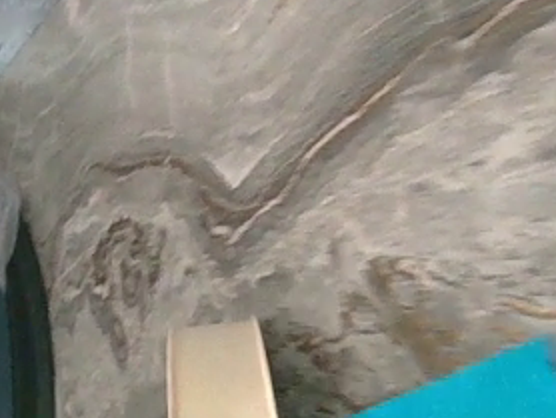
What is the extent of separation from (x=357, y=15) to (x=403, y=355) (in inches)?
3.07

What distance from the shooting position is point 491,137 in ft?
0.49

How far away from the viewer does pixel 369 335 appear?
0.17 m

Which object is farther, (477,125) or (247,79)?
(247,79)

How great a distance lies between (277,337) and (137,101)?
10.8 centimetres

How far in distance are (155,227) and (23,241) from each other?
0.10 m

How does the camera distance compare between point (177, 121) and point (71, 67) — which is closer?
point (177, 121)

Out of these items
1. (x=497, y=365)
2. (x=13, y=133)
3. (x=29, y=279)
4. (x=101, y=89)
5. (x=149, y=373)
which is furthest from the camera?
(x=13, y=133)

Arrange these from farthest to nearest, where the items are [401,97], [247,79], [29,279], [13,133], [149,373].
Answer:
[13,133] → [29,279] → [149,373] → [247,79] → [401,97]

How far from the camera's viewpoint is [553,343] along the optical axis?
13.7cm

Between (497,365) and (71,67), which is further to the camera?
(71,67)

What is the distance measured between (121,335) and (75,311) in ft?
0.12

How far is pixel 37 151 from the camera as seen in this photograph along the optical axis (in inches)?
13.05

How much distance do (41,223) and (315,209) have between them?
0.17 m

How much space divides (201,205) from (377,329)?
0.08 m

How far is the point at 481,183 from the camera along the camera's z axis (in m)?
0.15

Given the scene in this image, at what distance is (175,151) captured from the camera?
24.2cm

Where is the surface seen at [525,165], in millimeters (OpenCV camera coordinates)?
(45, -8, 144)

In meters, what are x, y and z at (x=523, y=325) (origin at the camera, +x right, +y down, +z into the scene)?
(0.043, 0.020, 0.141)

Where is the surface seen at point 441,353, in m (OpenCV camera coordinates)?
(0.032, 0.028, 0.155)

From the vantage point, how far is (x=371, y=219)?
0.17 m

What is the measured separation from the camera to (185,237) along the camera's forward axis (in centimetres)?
23.2

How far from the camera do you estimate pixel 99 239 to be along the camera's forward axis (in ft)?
0.91
